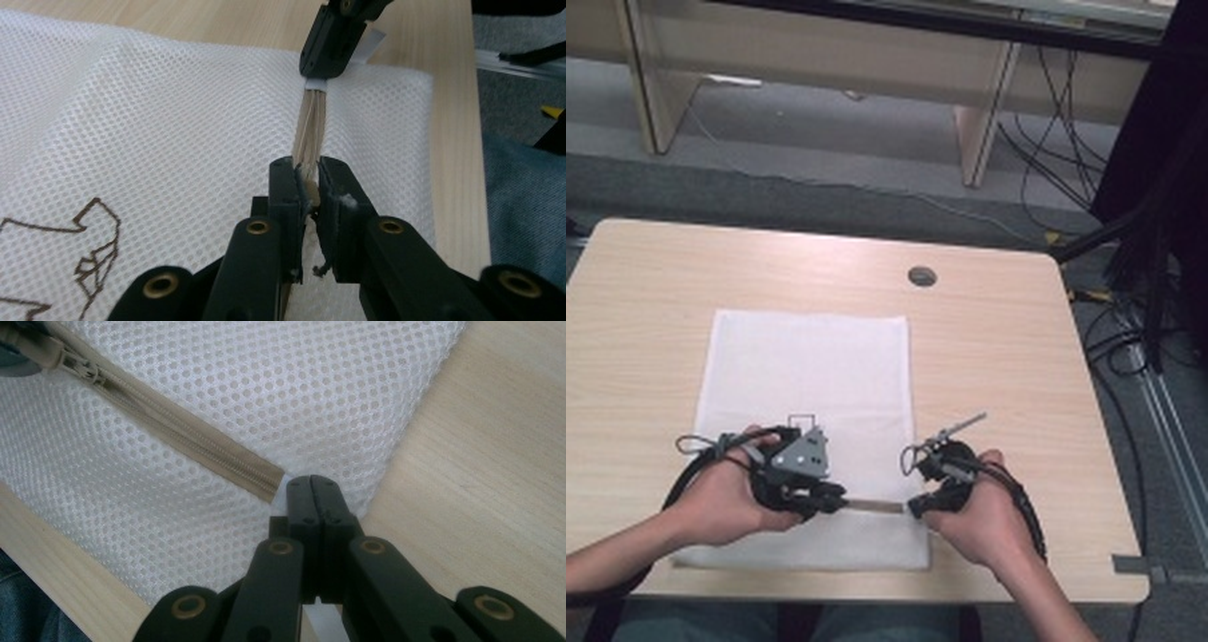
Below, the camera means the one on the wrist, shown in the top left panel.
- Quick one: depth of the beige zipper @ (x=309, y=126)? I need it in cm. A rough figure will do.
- approx. 17 centimetres
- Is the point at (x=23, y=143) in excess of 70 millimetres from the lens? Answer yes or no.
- yes
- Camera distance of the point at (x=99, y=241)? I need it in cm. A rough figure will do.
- approx. 14 centimetres
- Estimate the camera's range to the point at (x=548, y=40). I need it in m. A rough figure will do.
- approx. 1.14 metres
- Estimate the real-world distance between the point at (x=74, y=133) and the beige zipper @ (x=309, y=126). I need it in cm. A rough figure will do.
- approx. 14 centimetres
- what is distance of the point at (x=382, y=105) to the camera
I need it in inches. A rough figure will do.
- approx. 7 inches
